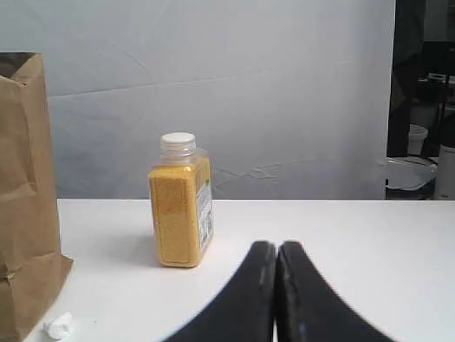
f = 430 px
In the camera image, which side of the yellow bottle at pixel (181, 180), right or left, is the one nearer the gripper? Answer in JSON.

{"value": "right"}

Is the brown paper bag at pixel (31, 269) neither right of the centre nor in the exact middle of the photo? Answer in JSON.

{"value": "yes"}

